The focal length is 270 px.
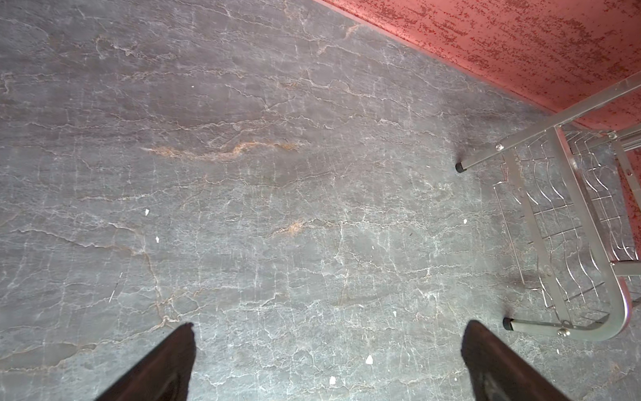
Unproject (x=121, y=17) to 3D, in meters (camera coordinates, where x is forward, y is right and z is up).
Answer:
(0.324, -0.240, 0.208)

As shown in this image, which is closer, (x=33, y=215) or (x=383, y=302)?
(x=33, y=215)

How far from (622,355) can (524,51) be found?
0.530 m

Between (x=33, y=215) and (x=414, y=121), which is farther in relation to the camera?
(x=414, y=121)

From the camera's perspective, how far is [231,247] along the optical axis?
30.5 cm

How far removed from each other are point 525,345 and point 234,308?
16.57 inches

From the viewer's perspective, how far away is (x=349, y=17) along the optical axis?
0.443m

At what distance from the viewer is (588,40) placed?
435 millimetres

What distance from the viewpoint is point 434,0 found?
1.379ft

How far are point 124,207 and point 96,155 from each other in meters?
0.059

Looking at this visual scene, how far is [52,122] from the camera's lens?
0.280 metres

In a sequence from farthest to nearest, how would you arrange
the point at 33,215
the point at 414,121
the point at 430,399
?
1. the point at 414,121
2. the point at 430,399
3. the point at 33,215

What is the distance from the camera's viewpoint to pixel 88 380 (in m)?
0.249

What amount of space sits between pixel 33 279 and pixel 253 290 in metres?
0.189

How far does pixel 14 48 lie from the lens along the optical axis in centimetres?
28.4

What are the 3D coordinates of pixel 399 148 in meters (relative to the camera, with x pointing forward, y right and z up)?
(0.413, 0.123, 0.076)

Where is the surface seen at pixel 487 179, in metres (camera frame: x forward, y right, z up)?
(0.459, 0.291, 0.034)

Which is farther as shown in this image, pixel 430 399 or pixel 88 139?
pixel 430 399

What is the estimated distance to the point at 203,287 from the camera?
0.290 m

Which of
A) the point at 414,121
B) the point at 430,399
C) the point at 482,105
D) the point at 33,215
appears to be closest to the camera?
the point at 33,215

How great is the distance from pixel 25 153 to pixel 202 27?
0.230 m

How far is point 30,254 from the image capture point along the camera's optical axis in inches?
10.01

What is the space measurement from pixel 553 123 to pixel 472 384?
0.339 m
